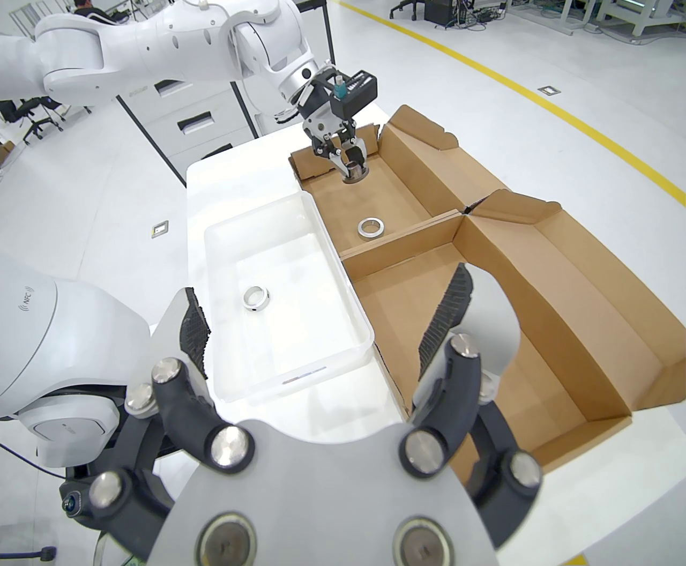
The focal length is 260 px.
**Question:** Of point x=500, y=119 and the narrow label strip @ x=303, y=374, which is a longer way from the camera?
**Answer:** point x=500, y=119

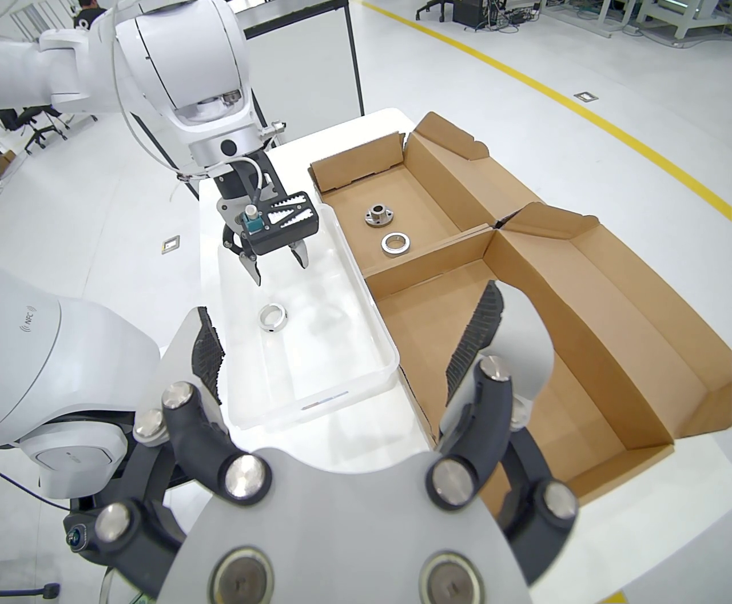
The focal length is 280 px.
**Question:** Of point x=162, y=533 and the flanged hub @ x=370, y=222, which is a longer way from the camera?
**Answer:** the flanged hub @ x=370, y=222

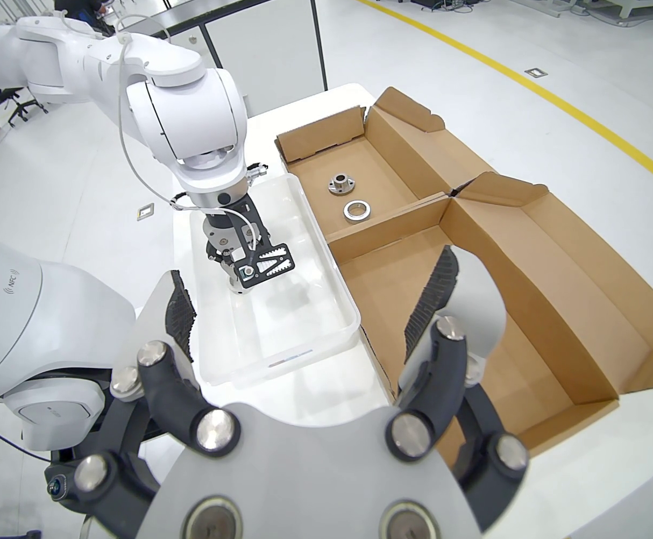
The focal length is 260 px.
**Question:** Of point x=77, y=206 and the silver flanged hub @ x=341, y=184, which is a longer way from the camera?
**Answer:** point x=77, y=206

